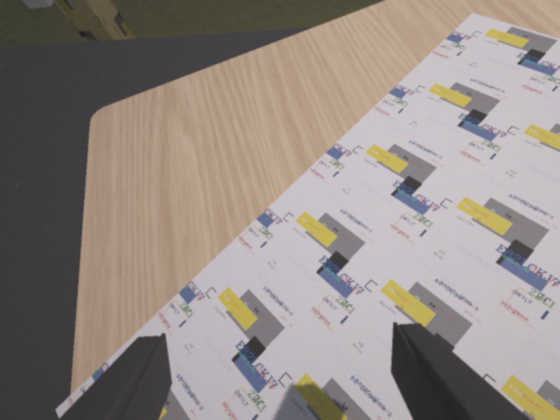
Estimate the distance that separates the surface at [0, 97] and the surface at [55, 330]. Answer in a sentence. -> The distance from the surface at [0, 97] to the surface at [55, 330] is 22.6 cm.
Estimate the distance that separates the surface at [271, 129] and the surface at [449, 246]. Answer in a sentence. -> The distance from the surface at [271, 129] to the surface at [449, 246] is 11.2 cm.
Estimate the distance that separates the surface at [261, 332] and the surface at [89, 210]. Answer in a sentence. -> The distance from the surface at [261, 332] to the surface at [89, 210] is 12.8 cm.
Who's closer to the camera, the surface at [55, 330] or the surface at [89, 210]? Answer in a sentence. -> Measured from the camera, the closer of the surface at [55, 330] and the surface at [89, 210] is the surface at [55, 330].
